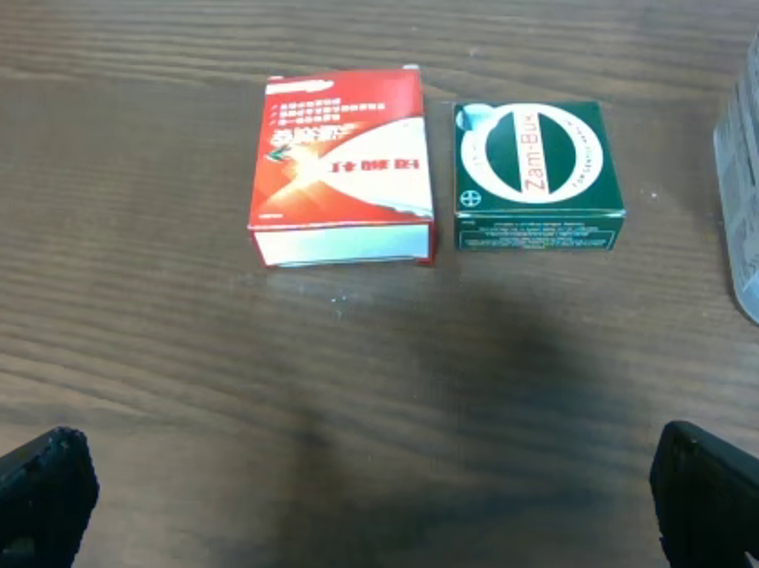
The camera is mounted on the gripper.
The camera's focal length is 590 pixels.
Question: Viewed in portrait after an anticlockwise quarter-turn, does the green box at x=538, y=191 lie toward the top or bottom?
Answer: Top

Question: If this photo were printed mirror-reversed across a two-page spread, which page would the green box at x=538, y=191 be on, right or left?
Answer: Left

